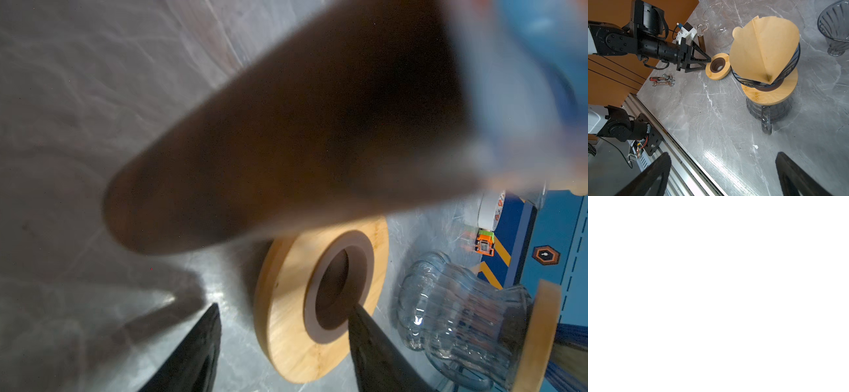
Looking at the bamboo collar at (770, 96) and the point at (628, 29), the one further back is the point at (628, 29).
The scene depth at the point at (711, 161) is 0.305 m.
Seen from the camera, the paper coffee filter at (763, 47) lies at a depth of 0.174 m.
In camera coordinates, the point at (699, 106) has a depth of 0.390 m.
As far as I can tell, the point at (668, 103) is 0.469 m from the camera.
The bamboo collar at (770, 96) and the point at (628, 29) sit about 0.380 m from each other.
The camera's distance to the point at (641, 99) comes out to 0.574 m.
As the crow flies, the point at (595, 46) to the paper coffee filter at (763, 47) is 0.340 m.
